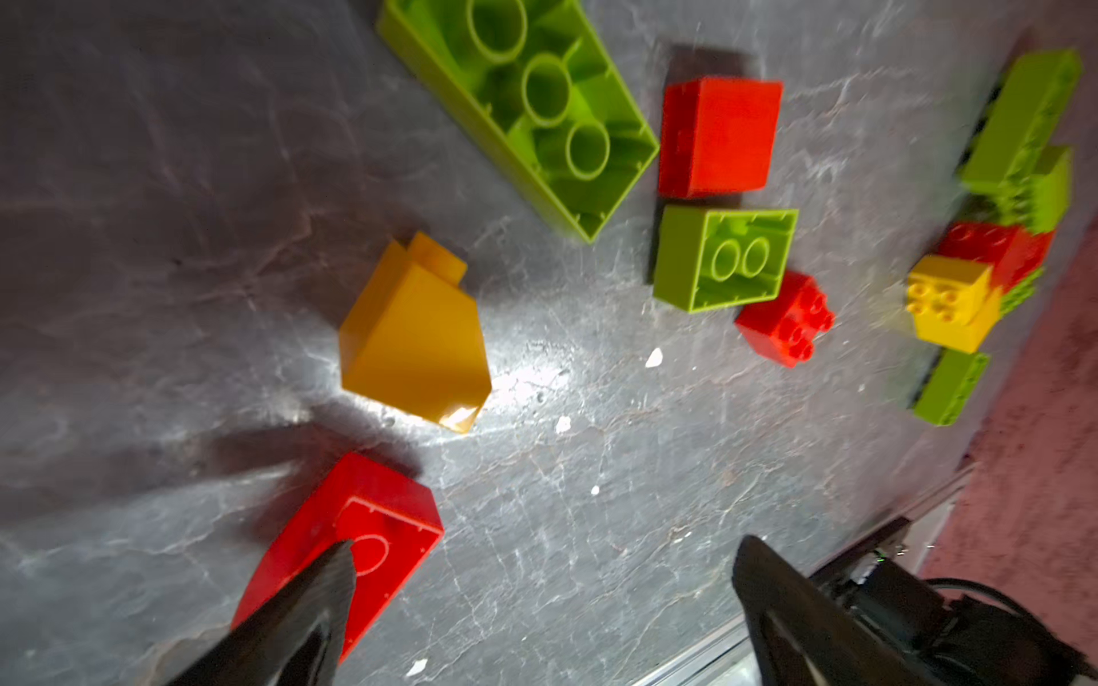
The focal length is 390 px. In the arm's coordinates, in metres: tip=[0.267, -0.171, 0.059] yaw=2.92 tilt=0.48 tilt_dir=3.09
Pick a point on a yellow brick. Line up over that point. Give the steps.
Yellow brick: at (947, 284)
Spot straight below the gripper: (473, 439)
Offset right in the picture ≈ 0.302 m
Offset up in the picture ≈ 0.022 m
Picture right, in the arm's axes = (cos(yaw), sin(yaw)) = (cos(2.92), sin(2.92)) = (-0.976, 0.220)
Picture up, in the arm's axes = (-sin(yaw), cos(yaw)) = (-0.220, -0.976)
Move = offset right * picture right + offset up * picture up = 0.302 * (-0.976, 0.220) + 0.022 * (-0.220, -0.976) = (-0.300, 0.045) m
Goal = tip + move = (0.267, -0.171) + (-0.300, 0.045) = (-0.033, -0.126) m
Distance to move = sqrt((-0.300)^2 + 0.045^2) = 0.303 m
Lined up before moving (within 0.02 m)? 0.303 >= 0.02, so no
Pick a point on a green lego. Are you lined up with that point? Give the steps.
Green lego: at (722, 255)
Spot straight below the gripper: (473, 439)
Offset right in the picture ≈ 0.092 m
Offset up in the picture ≈ 0.057 m
Picture right, in the arm's axes = (cos(yaw), sin(yaw)) = (cos(2.92), sin(2.92)) = (-0.976, 0.220)
Picture up, in the arm's axes = (-sin(yaw), cos(yaw)) = (-0.220, -0.976)
Move = offset right * picture right + offset up * picture up = 0.092 * (-0.976, 0.220) + 0.057 * (-0.220, -0.976) = (-0.102, -0.035) m
Goal = tip + move = (0.267, -0.171) + (-0.102, -0.035) = (0.165, -0.206) m
Distance to move = sqrt((-0.102)^2 + (-0.035)^2) = 0.108 m
Lined up (within 0.02 m)? 0.108 >= 0.02, so no
